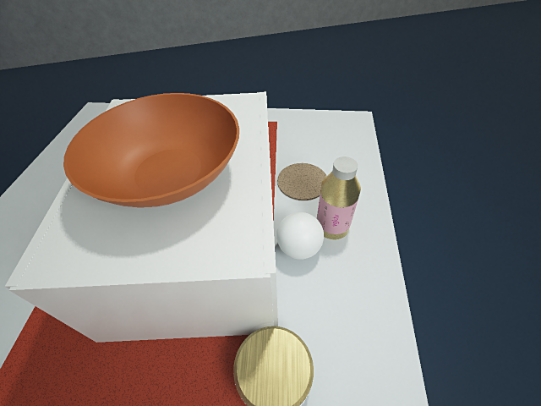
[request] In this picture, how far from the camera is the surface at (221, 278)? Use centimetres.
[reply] ~25.0 cm
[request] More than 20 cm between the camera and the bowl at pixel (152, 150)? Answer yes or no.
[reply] Yes
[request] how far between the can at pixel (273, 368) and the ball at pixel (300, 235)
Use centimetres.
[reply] ~15.6 cm
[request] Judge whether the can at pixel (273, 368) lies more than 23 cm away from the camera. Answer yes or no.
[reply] Yes
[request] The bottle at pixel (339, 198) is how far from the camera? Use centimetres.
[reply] ~38.4 cm
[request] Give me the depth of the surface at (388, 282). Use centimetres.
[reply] ~40.7 cm
